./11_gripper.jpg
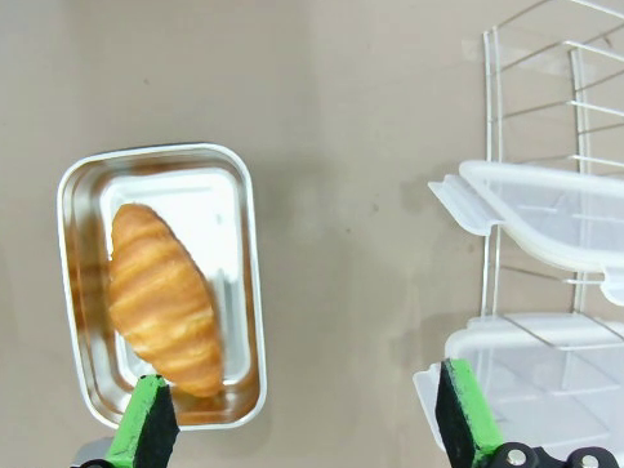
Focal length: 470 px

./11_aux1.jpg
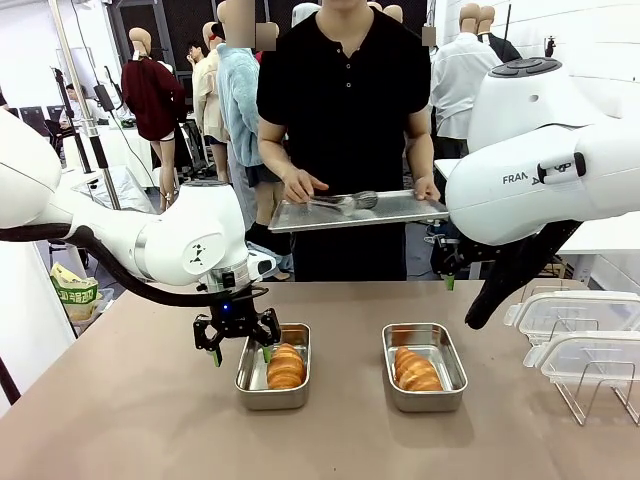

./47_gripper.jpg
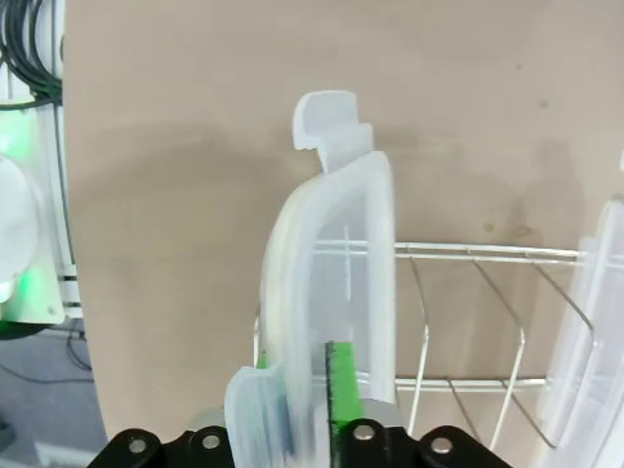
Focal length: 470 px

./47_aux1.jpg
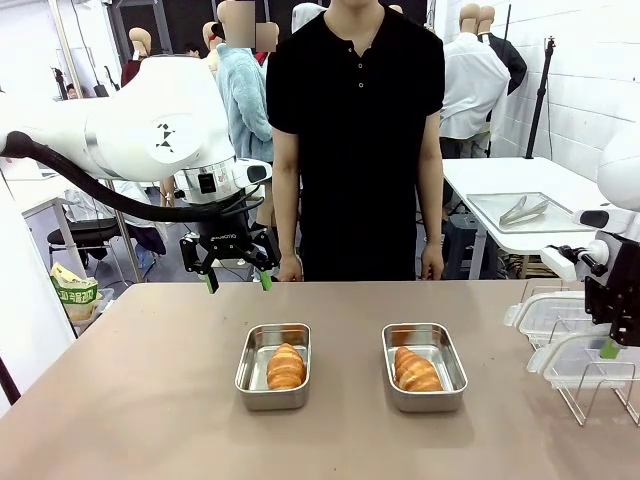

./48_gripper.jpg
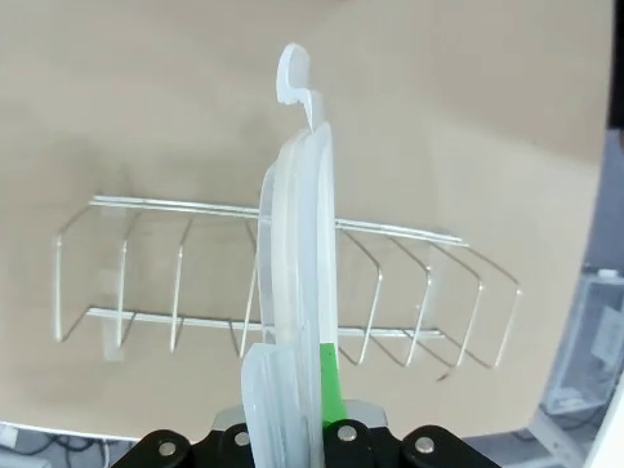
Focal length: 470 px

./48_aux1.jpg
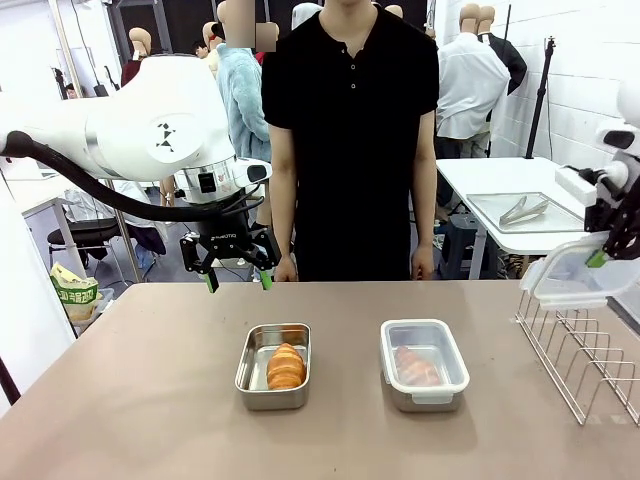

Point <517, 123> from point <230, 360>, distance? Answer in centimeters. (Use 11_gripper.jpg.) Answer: 29.3 cm.
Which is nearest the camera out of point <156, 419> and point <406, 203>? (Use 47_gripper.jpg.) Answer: Point <406, 203>.
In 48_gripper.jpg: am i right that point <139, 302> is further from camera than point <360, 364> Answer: No.
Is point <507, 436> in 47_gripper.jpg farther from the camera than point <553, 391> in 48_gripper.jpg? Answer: No.
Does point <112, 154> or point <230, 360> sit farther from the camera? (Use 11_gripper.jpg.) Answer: Point <230, 360>.
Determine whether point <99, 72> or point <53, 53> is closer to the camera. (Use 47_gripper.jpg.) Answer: Point <99, 72>.
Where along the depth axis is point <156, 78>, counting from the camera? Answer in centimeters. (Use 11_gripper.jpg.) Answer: 32.3 cm.
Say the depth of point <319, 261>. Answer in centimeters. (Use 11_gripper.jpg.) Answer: 34.2 cm.
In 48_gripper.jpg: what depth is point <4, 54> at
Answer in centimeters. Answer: 28.3 cm.
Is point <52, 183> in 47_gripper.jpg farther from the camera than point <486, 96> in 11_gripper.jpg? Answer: Yes.
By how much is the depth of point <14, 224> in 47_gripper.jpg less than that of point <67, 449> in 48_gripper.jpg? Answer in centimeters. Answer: 85.1 cm.
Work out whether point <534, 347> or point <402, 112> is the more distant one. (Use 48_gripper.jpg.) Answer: Point <534, 347>.
